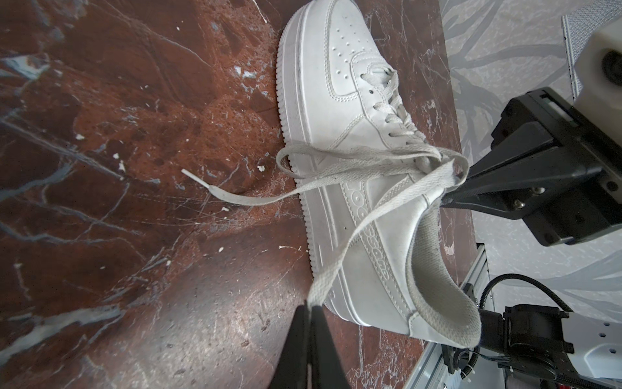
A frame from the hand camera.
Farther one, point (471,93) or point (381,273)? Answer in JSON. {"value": "point (471,93)"}
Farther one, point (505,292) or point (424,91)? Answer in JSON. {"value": "point (505,292)"}
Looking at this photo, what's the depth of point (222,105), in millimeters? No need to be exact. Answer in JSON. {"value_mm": 160}
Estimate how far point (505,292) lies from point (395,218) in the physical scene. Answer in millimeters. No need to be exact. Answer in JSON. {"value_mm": 771}
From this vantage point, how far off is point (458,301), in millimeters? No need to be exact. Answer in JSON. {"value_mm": 162}
